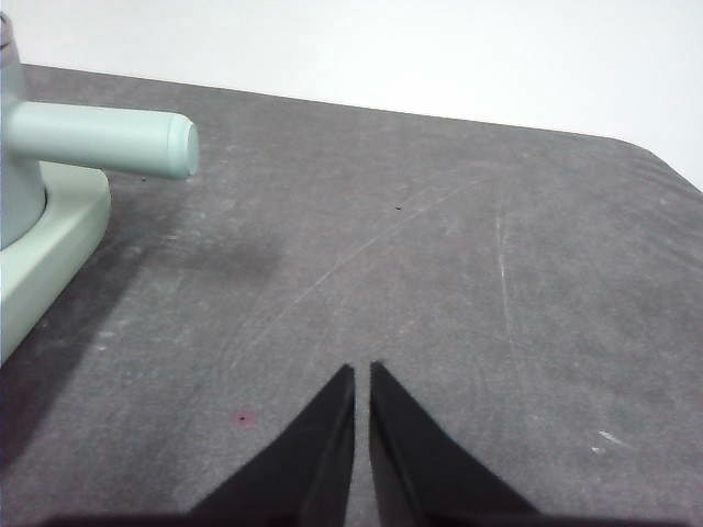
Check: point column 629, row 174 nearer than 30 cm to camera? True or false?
false
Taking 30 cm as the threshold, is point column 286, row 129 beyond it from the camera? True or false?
true
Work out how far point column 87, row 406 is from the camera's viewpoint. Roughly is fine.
24 cm
